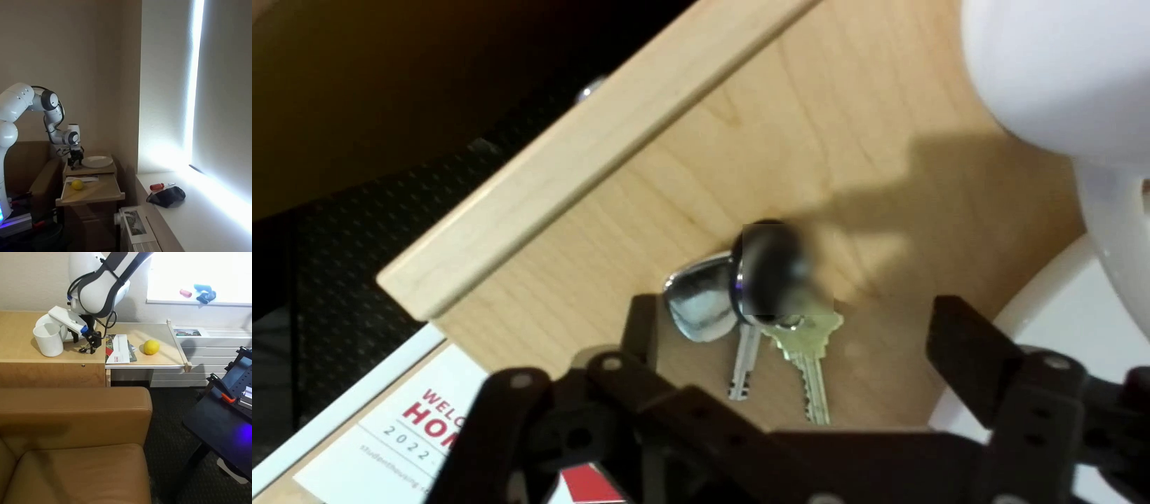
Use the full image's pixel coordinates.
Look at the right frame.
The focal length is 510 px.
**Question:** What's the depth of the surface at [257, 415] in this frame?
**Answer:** By my estimate, the surface at [257, 415] is 87.9 centimetres from the camera.

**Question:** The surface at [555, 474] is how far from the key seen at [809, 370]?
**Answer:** Taking depth into account, the key seen at [809, 370] and the surface at [555, 474] are 8.6 centimetres apart.

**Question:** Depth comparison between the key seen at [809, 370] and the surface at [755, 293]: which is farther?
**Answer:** Of the two, the key seen at [809, 370] and the surface at [755, 293], the farther is the key seen at [809, 370].

